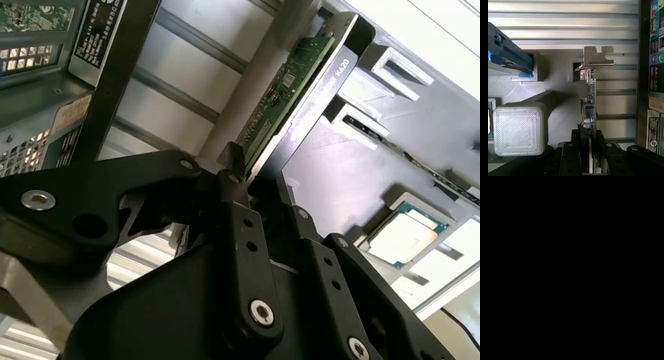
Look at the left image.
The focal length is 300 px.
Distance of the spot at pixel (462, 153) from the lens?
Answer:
Approx. 21.3 cm.
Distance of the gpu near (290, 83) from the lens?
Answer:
Approx. 13.7 cm.
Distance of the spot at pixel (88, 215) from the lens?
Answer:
Approx. 6.8 cm.
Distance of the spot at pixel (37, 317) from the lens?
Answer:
Approx. 5.9 cm.
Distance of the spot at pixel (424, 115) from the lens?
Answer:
Approx. 20.1 cm.
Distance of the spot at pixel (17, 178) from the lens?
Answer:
Approx. 6.7 cm.
